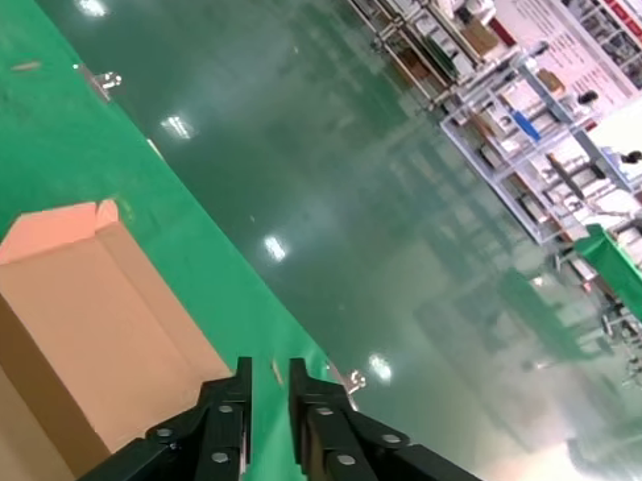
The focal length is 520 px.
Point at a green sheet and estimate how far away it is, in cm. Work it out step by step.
Pixel: (599, 248)
Edge pixels: (612, 289), (635, 268)
Apparent size = sqrt((635 - 612)**2 + (289 - 268)**2) = 31 px
Actual size ~ 32.7 cm
Depth = focal length * actual size / apparent size = 520 * 32.7 / 31 = 548.5 cm
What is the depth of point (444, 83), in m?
6.064
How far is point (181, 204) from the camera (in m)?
0.769
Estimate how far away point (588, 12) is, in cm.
590.3
